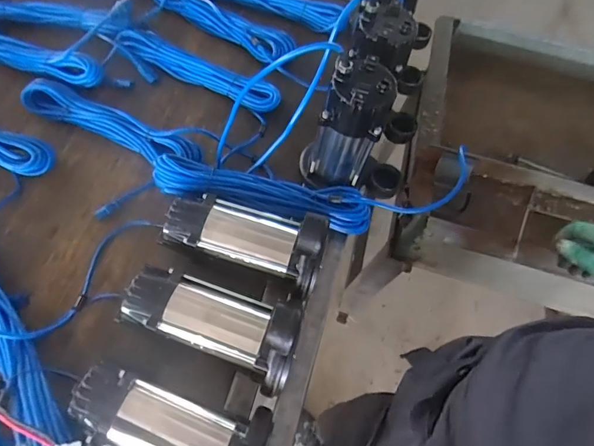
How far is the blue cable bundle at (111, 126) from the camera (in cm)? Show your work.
Opposite edges: (25, 87), (200, 162)
Real size: about 34.4 cm
Size in pixels = sqrt((200 - 25)^2 + (162 - 87)^2) = 190 px
Focal length: about 410 px
Depth = focal length * real size / size in pixels = 410 * 34.4 / 190 = 74.2 cm
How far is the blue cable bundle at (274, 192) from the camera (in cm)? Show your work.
Opposite edges: (152, 174), (370, 215)
Real size: about 35.8 cm
Size in pixels = sqrt((370 - 152)^2 + (215 - 174)^2) = 222 px
Depth = focal length * real size / size in pixels = 410 * 35.8 / 222 = 66.1 cm
